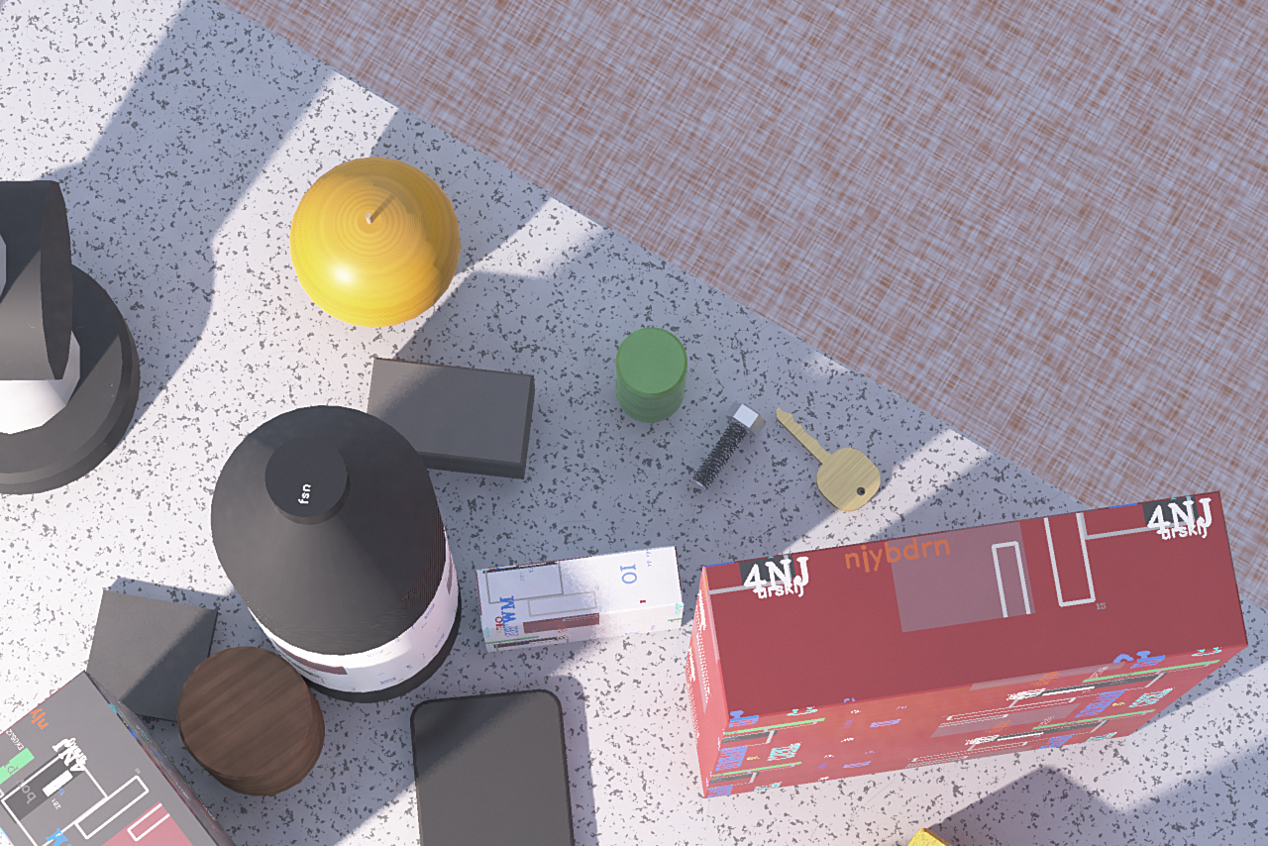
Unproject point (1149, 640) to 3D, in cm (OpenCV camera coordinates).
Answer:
(19.0, 8.0, 122.9)

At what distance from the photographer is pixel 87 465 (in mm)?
1517

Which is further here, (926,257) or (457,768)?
(926,257)

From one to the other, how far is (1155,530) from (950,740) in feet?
0.677

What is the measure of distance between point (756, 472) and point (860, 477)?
0.048 m

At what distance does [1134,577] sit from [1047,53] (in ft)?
3.993

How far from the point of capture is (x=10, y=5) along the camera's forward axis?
1.580 metres

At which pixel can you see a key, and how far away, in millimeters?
(837, 470), 1533 millimeters

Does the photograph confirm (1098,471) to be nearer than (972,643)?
No

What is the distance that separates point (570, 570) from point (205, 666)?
16.3 centimetres

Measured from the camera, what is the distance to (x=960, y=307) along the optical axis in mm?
2362

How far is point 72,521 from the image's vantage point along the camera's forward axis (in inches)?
60.19

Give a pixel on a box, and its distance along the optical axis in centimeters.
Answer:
[580,598], 145.0 centimeters

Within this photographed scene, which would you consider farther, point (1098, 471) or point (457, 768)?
point (1098, 471)

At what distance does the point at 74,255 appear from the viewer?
1.555 m

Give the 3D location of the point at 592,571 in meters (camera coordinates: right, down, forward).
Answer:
(-0.018, 0.065, 1.453)

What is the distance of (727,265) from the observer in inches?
93.20

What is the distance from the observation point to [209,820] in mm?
1421

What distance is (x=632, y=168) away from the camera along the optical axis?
2382 mm
